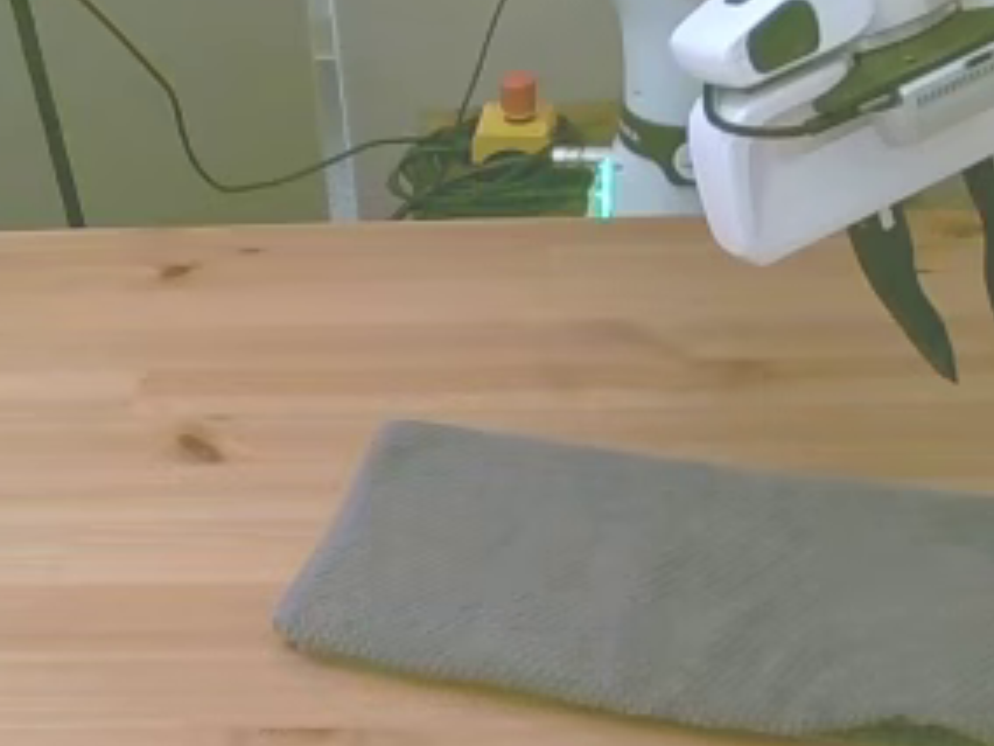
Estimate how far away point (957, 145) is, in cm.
59.9
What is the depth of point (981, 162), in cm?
61.2
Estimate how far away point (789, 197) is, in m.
0.588
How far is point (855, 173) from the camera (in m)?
0.592
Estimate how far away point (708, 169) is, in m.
0.584
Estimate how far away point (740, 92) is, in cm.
55.6
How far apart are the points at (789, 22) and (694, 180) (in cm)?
8.5
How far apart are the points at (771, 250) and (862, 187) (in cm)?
4.8
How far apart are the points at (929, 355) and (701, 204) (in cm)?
13.6
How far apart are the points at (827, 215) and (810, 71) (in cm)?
6.5
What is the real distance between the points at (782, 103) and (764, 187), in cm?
3.8
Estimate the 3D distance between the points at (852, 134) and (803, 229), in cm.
4.5
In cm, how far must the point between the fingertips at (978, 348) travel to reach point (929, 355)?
2.6
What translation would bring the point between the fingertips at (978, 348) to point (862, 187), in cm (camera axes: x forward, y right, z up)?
-5.8, -7.0, 7.0
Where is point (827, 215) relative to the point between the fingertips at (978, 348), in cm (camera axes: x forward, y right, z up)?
-5.8, -8.6, 5.8
